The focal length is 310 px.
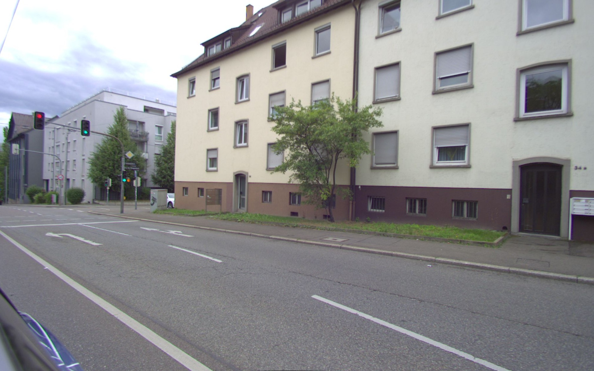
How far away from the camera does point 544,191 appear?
33.5ft

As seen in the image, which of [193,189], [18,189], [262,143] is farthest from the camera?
[18,189]

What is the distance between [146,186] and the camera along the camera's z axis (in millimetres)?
45177

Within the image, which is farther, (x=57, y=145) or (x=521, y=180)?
(x=57, y=145)

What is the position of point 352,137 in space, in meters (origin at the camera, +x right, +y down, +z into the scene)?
(2.47, -1.88, 12.69)

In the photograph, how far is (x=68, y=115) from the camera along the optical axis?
54.9 m

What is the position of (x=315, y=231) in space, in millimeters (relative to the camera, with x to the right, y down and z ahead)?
(883, 1777, 11968)

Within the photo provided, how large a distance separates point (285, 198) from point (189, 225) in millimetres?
5433

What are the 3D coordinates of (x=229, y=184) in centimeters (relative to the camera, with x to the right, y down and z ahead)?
(-429, -1, 2111)

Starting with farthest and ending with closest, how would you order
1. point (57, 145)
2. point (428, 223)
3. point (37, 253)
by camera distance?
point (57, 145) > point (428, 223) > point (37, 253)

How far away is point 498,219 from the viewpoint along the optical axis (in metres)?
10.9

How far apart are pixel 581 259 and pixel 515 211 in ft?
13.3

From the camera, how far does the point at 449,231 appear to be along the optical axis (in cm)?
1043

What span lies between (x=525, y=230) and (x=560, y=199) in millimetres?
1385

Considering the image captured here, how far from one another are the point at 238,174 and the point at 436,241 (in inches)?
545

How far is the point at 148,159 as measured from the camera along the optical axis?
4466 cm

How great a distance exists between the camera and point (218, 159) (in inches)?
864

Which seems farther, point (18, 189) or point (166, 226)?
point (18, 189)

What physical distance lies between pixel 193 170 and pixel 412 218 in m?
17.3

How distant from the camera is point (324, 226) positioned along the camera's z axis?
41.1ft

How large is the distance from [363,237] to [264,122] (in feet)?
36.2

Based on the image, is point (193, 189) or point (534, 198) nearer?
point (534, 198)

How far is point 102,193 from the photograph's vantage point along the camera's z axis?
37.7 m
